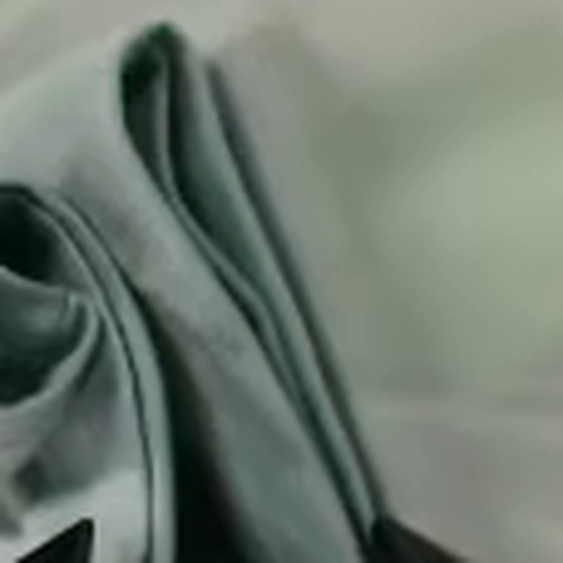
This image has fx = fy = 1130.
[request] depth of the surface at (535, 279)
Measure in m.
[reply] 0.177 m
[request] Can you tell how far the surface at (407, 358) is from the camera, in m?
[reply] 0.199 m
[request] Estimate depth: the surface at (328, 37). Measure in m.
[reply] 0.185 m
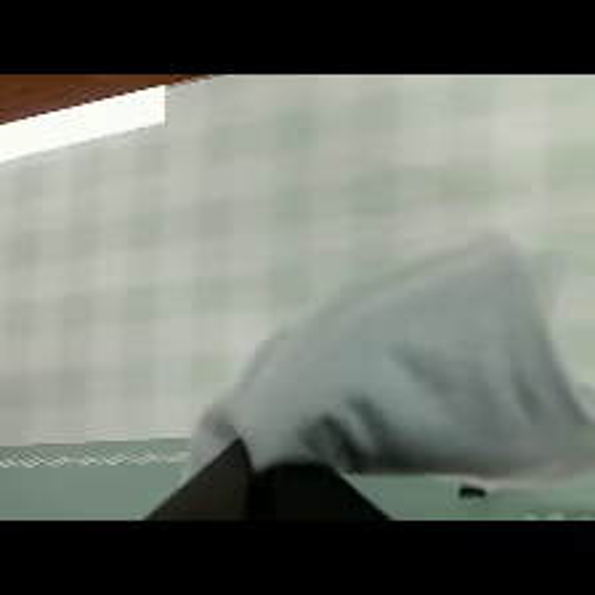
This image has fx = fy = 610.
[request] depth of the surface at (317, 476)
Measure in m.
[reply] 0.154 m
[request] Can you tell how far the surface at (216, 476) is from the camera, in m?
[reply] 0.154 m
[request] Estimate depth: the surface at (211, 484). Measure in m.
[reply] 0.148 m
